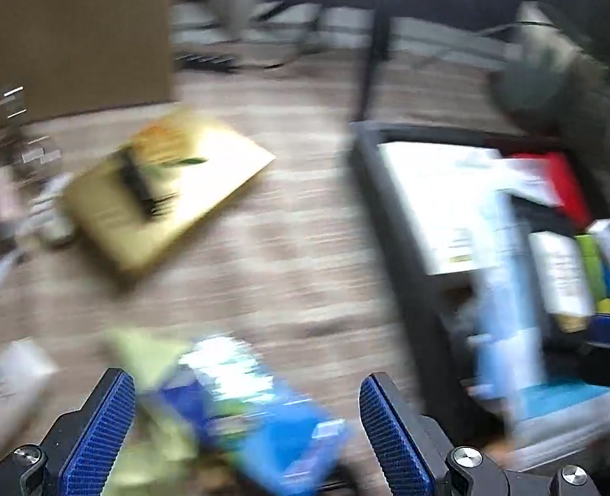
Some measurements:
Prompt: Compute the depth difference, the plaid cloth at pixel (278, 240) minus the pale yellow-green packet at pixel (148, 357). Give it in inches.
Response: 2.4 inches

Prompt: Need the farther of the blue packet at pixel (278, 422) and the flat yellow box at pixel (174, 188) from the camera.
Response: the flat yellow box

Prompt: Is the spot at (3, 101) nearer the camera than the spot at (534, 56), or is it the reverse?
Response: the spot at (3, 101)

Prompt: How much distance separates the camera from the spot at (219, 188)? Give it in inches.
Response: 11.2 inches

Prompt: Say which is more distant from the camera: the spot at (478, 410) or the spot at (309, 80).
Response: the spot at (309, 80)

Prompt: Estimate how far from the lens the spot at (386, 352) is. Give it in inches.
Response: 10.7 inches

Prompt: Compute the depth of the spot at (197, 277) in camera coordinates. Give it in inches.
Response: 10.4 inches

